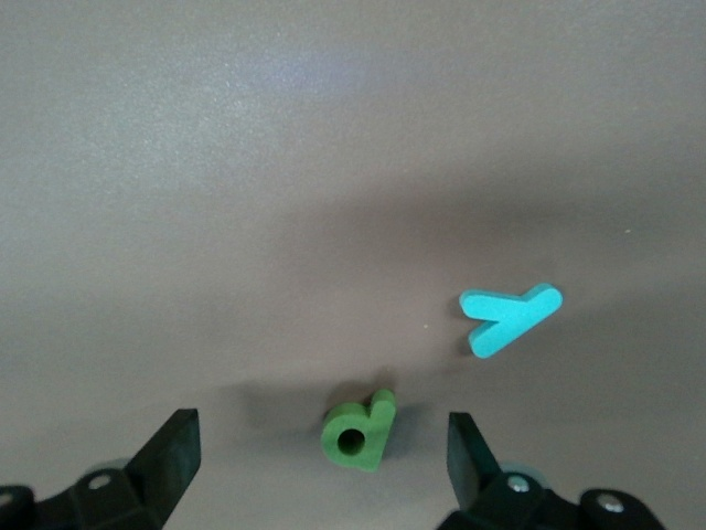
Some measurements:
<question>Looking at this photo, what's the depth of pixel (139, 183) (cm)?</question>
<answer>15 centimeters</answer>
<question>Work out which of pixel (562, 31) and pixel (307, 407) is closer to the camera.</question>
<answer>pixel (562, 31)</answer>
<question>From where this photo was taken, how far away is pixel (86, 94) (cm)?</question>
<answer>14 centimeters</answer>
